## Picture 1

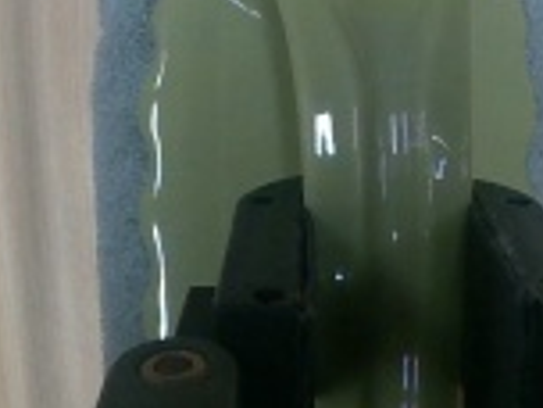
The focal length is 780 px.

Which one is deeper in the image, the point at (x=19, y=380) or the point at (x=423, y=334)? The point at (x=19, y=380).
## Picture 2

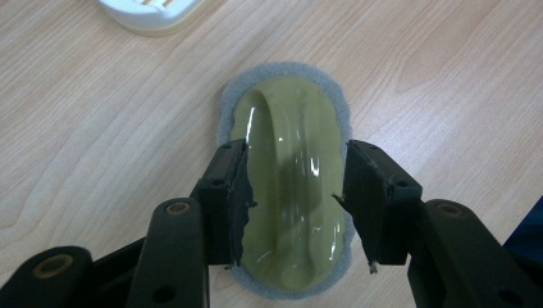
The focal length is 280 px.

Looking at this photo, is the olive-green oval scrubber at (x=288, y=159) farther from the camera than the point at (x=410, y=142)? No.
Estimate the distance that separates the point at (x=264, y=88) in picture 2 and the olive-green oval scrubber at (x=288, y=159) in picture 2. 1.6 inches.
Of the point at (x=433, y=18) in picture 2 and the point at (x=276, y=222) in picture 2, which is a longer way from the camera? The point at (x=433, y=18) in picture 2.
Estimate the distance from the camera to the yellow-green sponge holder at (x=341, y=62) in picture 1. 3.8 inches.
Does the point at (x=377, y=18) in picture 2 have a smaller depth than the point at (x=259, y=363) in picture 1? No.
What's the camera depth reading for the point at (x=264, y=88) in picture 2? 5.7 inches.
